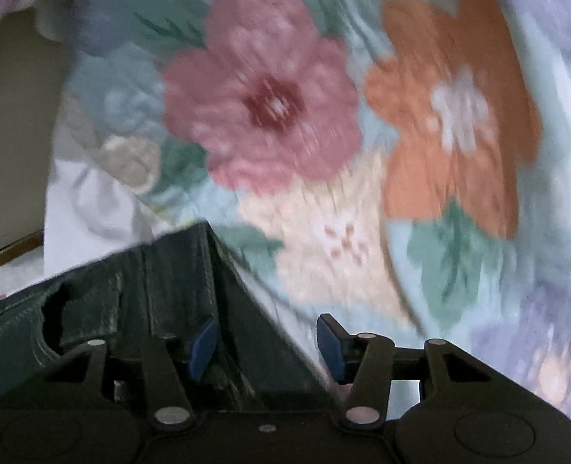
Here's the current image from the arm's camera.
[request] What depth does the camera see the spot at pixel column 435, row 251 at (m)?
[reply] about 0.203 m
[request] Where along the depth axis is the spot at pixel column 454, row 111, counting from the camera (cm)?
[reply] about 19.6 cm
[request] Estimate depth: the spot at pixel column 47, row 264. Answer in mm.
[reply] about 177 mm
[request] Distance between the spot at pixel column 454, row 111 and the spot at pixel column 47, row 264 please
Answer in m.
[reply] about 0.304 m
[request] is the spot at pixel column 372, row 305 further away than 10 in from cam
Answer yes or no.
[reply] no
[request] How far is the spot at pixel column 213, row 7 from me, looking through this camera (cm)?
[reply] about 15.7 cm
